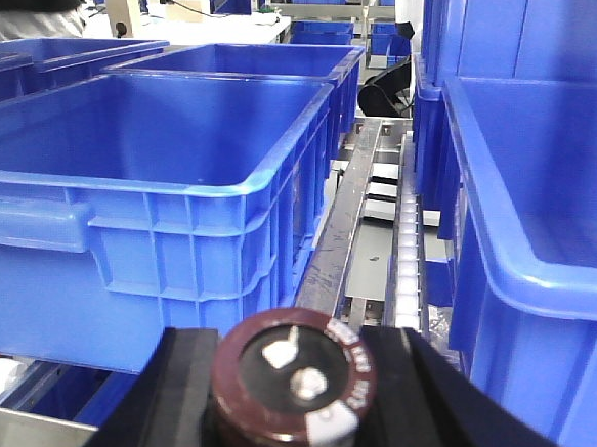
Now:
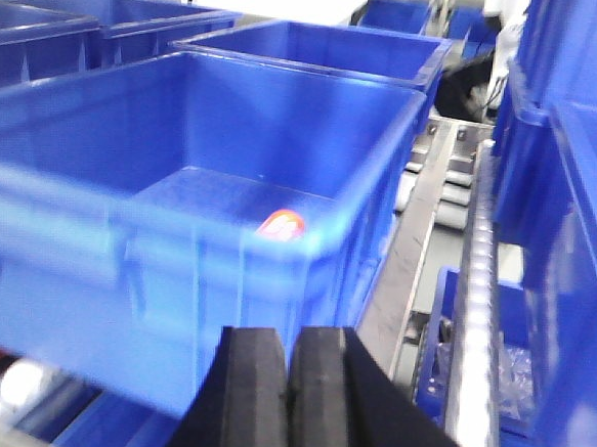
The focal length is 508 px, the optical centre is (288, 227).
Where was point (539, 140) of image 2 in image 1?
[439, 114]
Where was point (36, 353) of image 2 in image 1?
[13, 346]
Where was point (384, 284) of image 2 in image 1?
[323, 251]
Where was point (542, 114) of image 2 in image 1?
[438, 90]
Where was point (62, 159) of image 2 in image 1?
hidden
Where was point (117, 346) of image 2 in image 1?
[88, 318]
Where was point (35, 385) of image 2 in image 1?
[12, 371]
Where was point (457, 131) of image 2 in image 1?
[381, 125]
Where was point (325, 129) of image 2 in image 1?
[254, 129]
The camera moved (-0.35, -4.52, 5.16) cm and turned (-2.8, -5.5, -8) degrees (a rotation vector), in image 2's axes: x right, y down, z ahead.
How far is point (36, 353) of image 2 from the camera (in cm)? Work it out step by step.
In image 1: (13, 346)
Lens distortion: small
With the camera's turn undone = (13, 346) rotated by (2.8, 5.5, 8) degrees = (64, 281)
Parallax in y = 281 - 353 = -72 px
Pixels from centre = 281 - 227 = 54 px
Depth = (focal length * move down - pixels from centre * move ahead) / parallax = (508 * (-4.52) - 54 * 5.16) / (-72) = (-2296.16 - 278.64) / (-72) = -2574.8 / (-72) = 35.8 cm
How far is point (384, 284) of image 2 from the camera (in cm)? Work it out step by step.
In image 1: (323, 251)
Lens distortion: small
With the camera's turn undone = (323, 251) rotated by (2.8, 5.5, 8) degrees = (370, 234)
Parallax in y = 234 - 284 = -50 px
Pixels from centre = 234 - 227 = 7 px
Depth = (focal length * move down - pixels from centre * move ahead) / parallax = (508 * (-4.52) - 7 * 5.16) / (-50) = (-2296.16 - 36.12) / (-50) = -2332.28 / (-50) = 46.6 cm
